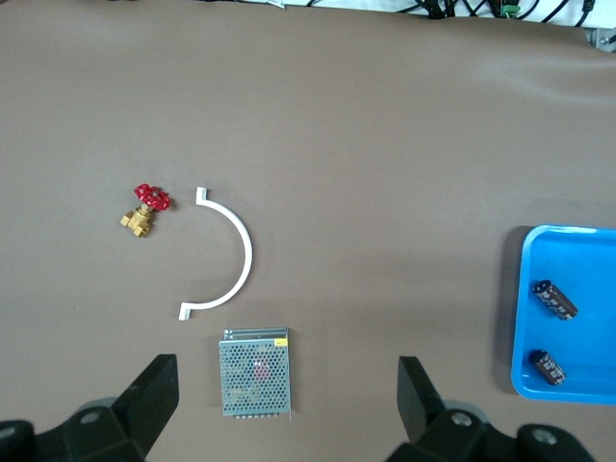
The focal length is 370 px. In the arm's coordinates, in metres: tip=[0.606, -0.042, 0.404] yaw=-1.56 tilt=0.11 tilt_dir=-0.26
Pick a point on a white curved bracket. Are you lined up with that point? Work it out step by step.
White curved bracket: at (248, 253)
Going straight down, the gripper lands at: (297, 281)
Error right in the picture ~ -0.071 m
Error up in the picture ~ 0.044 m
Picture right, in the arm's axes = (cos(yaw), sin(yaw)) = (cos(-1.56), sin(-1.56)) = (0.011, -1.000)
Picture up, in the arm's axes = (-sin(yaw), cos(yaw)) = (1.000, 0.011)
Move = error right * picture right + error up * picture up = -0.071 * (0.011, -1.000) + 0.044 * (1.000, 0.011) = (0.043, 0.071) m
Goal = tip + move = (0.606, -0.042) + (0.043, 0.071) = (0.649, 0.029) m
Distance to move = sqrt(0.043**2 + 0.071**2) = 0.083 m
Lined up (within 0.02 m)? 0.083 >= 0.02, so no
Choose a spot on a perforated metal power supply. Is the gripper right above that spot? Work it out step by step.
Perforated metal power supply: at (255, 374)
Going straight down, the gripper lands at: (297, 281)
Error right in the picture ~ -0.062 m
Error up in the picture ~ -0.131 m
Picture right, in the arm's axes = (cos(yaw), sin(yaw)) = (cos(-1.56), sin(-1.56)) = (0.011, -1.000)
Picture up, in the arm's axes = (-sin(yaw), cos(yaw)) = (1.000, 0.011)
Move = error right * picture right + error up * picture up = -0.062 * (0.011, -1.000) + (-0.131) * (1.000, 0.011) = (-0.132, 0.061) m
Goal = tip + move = (0.606, -0.042) + (-0.132, 0.061) = (0.474, 0.019) m
Distance to move = sqrt((-0.132)**2 + 0.061**2) = 0.145 m
Lined up (within 0.02 m)? 0.145 >= 0.02, so no
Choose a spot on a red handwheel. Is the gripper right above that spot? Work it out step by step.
Red handwheel: at (161, 202)
Going straight down, the gripper lands at: (297, 281)
Error right in the picture ~ -0.194 m
Error up in the picture ~ 0.119 m
Picture right, in the arm's axes = (cos(yaw), sin(yaw)) = (cos(-1.56), sin(-1.56)) = (0.011, -1.000)
Picture up, in the arm's axes = (-sin(yaw), cos(yaw)) = (1.000, 0.011)
Move = error right * picture right + error up * picture up = -0.194 * (0.011, -1.000) + 0.119 * (1.000, 0.011) = (0.117, 0.195) m
Goal = tip + move = (0.606, -0.042) + (0.117, 0.195) = (0.723, 0.153) m
Distance to move = sqrt(0.117**2 + 0.195**2) = 0.227 m
Lined up (within 0.02 m)? 0.227 >= 0.02, so no
